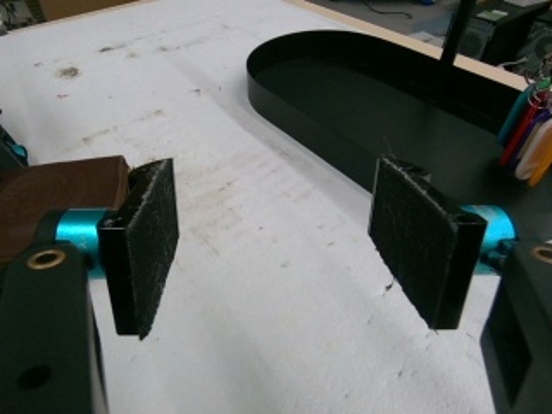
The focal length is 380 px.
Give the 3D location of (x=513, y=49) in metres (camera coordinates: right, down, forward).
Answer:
(0.882, -0.591, 1.470)

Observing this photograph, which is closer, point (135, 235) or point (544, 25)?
point (135, 235)

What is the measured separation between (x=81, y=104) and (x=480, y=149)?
352 millimetres

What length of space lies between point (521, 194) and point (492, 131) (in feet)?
0.241

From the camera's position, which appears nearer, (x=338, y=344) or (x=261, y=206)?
(x=338, y=344)

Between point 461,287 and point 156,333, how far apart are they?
0.153 m

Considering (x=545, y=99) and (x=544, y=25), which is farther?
(x=544, y=25)

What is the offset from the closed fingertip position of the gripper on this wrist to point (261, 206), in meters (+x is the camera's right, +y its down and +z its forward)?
(-0.010, -0.007, 0.141)

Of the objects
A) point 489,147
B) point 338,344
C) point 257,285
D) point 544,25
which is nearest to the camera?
point 338,344

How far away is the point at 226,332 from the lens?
7.44 inches

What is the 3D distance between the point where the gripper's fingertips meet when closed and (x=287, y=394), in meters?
0.096

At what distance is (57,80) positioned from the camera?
0.381 m

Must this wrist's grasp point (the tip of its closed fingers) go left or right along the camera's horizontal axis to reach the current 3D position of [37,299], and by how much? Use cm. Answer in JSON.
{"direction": "left", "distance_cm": 3.8}

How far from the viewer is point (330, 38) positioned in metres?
0.400

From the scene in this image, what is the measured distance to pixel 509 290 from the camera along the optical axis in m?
0.072

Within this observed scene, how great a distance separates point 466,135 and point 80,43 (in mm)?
447

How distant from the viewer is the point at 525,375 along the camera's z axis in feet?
0.227

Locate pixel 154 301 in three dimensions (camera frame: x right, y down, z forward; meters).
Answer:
(-0.029, 0.023, 0.088)

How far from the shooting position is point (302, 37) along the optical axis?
39.6 centimetres

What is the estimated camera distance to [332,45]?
0.405 m

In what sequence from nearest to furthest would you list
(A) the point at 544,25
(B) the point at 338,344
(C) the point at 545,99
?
(B) the point at 338,344
(C) the point at 545,99
(A) the point at 544,25

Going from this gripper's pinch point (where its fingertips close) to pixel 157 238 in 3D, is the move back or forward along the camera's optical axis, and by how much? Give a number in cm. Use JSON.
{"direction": "back", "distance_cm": 2.0}

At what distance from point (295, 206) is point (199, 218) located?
0.065m

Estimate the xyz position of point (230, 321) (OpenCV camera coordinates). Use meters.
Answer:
(-0.024, 0.059, 0.193)

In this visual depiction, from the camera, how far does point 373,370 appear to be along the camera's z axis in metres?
0.179

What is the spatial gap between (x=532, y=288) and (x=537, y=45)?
174.3cm

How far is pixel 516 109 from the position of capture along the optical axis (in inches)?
10.18
